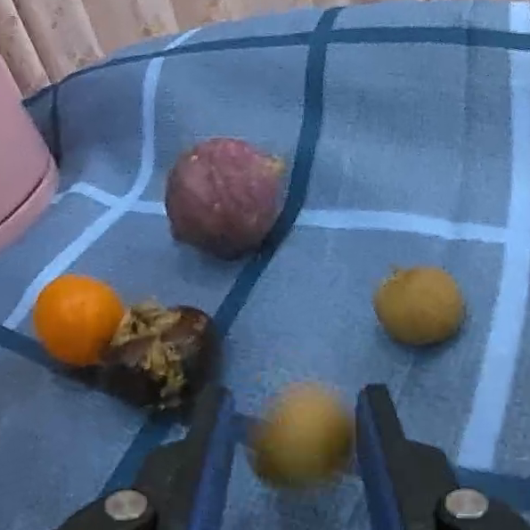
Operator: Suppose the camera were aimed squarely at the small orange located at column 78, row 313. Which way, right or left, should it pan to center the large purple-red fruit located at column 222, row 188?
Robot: right
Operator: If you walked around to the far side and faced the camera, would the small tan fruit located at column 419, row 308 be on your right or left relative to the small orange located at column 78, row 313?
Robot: left
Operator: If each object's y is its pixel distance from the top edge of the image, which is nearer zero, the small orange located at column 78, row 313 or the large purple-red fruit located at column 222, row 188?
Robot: the large purple-red fruit
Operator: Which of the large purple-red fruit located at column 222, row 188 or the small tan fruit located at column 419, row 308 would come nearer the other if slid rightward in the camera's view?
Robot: the large purple-red fruit
